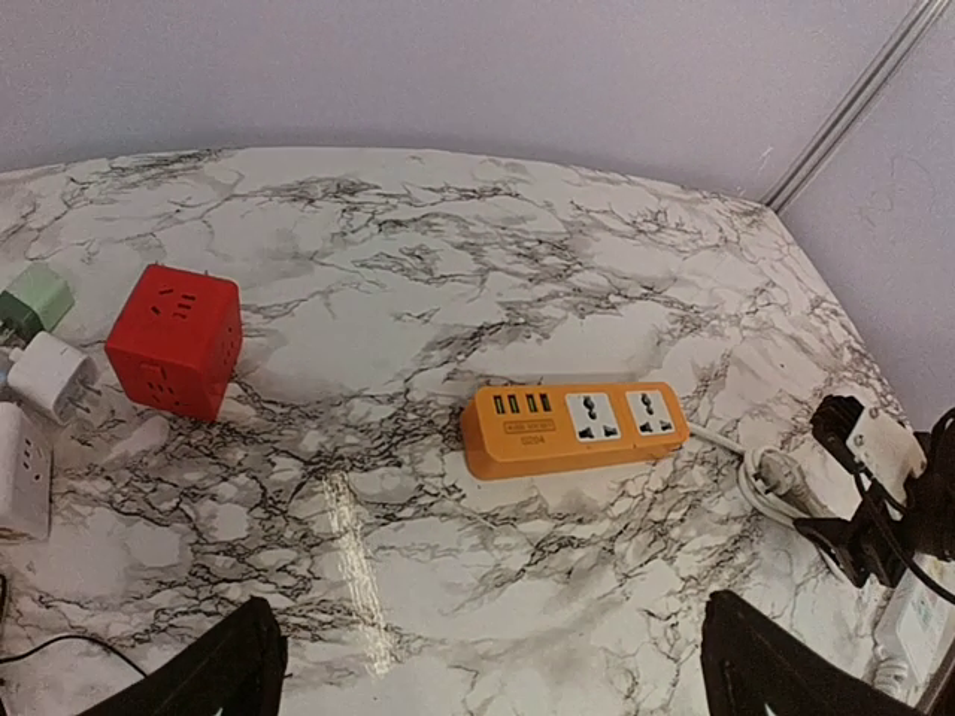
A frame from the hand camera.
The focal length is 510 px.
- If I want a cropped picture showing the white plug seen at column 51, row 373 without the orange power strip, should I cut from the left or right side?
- right
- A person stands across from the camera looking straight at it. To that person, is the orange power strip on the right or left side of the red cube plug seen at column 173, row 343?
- left
